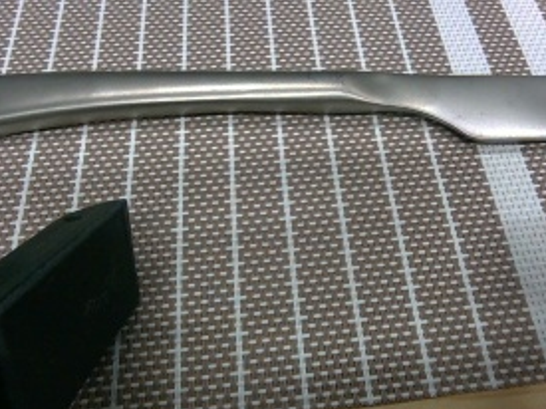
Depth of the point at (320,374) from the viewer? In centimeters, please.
8.8 cm.
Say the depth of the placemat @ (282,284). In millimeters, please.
96 mm.
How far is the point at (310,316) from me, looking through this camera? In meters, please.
0.093 m.
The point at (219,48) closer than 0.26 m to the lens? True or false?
True.
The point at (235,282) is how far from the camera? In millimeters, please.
97 mm.
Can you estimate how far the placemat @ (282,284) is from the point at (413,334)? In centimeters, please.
3.0 cm.
